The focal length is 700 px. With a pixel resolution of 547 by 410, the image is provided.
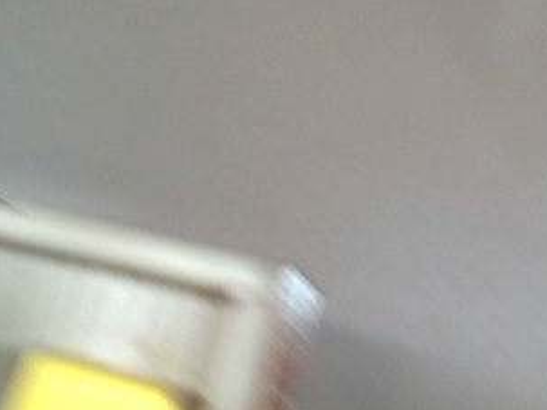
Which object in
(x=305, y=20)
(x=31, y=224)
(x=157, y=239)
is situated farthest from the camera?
(x=305, y=20)

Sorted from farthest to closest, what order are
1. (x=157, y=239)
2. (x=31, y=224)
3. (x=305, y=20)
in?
(x=305, y=20)
(x=157, y=239)
(x=31, y=224)

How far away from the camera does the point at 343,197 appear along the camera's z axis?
44.1 cm

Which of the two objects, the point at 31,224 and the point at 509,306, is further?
the point at 509,306

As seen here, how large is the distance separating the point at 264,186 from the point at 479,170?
0.466 feet

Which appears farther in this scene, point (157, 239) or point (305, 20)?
point (305, 20)

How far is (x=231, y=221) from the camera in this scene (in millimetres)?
433

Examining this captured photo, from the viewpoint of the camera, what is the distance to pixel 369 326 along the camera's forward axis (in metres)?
0.431

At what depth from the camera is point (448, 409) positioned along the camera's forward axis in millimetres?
428

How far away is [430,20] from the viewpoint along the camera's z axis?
0.465 metres

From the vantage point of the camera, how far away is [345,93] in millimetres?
451

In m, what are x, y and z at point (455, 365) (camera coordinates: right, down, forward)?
(0.117, 0.103, 0.433)

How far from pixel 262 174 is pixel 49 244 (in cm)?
19.3

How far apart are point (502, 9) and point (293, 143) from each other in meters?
0.174

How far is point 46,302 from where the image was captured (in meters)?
0.263

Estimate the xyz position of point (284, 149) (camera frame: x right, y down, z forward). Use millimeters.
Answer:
(8, -34, 442)

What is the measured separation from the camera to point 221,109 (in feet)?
1.449

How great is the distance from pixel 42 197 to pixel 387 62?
0.226m

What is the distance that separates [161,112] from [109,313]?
0.648 feet

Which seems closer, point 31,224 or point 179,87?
point 31,224

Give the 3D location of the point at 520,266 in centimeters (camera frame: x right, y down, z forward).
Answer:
(16.4, 4.0, 44.6)

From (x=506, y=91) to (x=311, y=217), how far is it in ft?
0.525

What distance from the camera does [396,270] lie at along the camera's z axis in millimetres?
438
